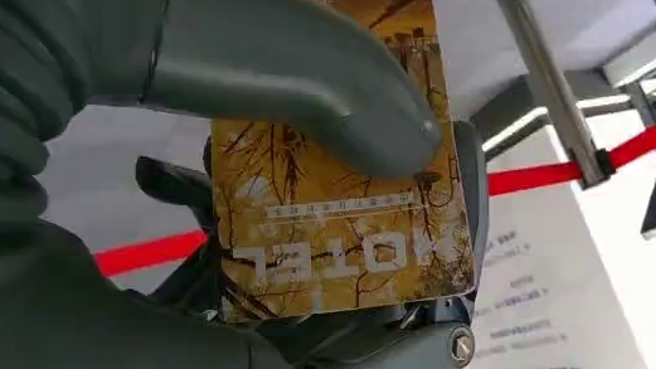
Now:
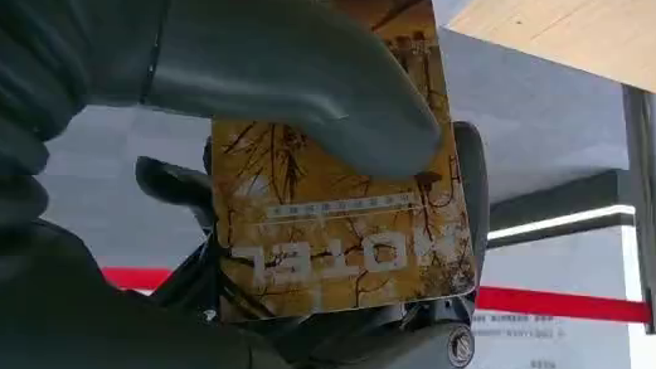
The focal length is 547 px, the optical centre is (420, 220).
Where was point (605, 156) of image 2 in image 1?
[510, 64]
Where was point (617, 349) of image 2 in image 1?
[579, 241]
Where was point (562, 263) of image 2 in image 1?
hidden
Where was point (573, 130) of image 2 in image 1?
[468, 48]
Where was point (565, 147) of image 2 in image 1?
[468, 69]
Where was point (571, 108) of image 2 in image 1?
[457, 27]
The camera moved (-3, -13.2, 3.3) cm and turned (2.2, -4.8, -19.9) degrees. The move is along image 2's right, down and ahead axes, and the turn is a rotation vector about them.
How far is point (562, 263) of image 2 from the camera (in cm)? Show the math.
Same point in image 1: hidden, so can't triangulate
Estimated depth ≈ 337.2 cm
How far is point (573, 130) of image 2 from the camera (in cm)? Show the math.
Same point in image 1: (468, 48)
Lens distortion: small
Without the rotation = (468, 48) rotated by (-2.2, 4.8, 19.9) degrees = (566, 103)
Shift in y = 103 − 130 = -27 px
Pixels from centre = 103 − 220 = -117 px
Depth = (focal length × move down − pixels from centre × move ahead) / shift = (547 × (-13.2) − (-117) × 3.3) / (-27) = (-7220.4 − (-386.1)) / (-27) = -6834.3 / (-27) = 253.1 cm
